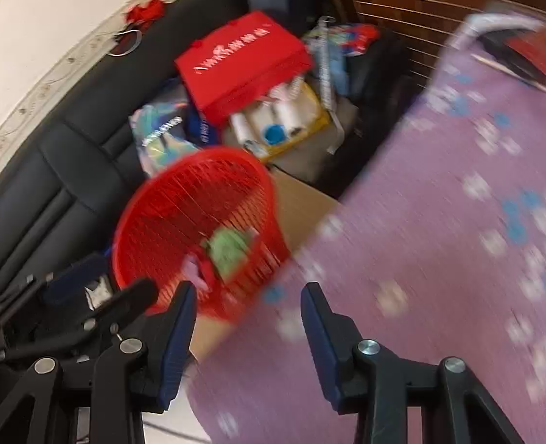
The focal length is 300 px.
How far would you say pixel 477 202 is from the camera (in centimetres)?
23.0

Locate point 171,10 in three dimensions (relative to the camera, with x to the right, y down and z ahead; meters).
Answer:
(-0.383, -0.832, 0.912)

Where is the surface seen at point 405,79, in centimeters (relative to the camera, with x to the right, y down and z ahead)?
(48.1, -49.9, 90.3)

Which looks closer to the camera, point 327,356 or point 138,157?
point 327,356

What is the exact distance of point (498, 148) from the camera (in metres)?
0.243

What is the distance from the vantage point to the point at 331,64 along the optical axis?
0.822m

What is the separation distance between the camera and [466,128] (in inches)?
10.58

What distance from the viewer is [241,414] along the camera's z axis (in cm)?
20.7

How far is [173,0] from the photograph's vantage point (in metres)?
1.005

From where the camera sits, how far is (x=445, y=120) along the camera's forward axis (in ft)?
0.931

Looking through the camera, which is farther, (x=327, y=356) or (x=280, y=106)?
(x=280, y=106)

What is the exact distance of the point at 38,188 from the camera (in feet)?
2.759

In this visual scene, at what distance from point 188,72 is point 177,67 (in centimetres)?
7.6

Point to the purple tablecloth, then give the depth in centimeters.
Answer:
(472, 265), 20.7 centimeters

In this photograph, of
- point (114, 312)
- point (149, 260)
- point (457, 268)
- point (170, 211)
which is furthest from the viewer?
point (170, 211)

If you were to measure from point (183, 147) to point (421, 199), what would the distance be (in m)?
0.746

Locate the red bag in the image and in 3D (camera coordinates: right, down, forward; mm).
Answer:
[248,63], at (-63, -449, 759)

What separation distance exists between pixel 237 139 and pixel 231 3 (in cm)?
64.5

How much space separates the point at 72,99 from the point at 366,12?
1152 mm
